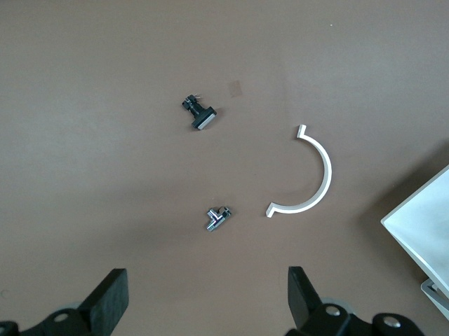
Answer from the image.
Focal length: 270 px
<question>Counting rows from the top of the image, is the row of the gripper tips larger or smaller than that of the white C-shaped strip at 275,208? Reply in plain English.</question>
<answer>The row number is larger for the gripper tips.</answer>
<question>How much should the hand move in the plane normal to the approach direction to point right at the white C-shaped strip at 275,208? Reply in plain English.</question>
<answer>Move 0.108 m to the right and 0.047 m down.</answer>
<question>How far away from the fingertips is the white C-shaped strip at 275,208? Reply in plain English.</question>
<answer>Roughly 0.401 m.</answer>
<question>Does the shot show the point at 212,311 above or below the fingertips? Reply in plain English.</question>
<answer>The point at 212,311 appears below the fingertips in the shot.</answer>
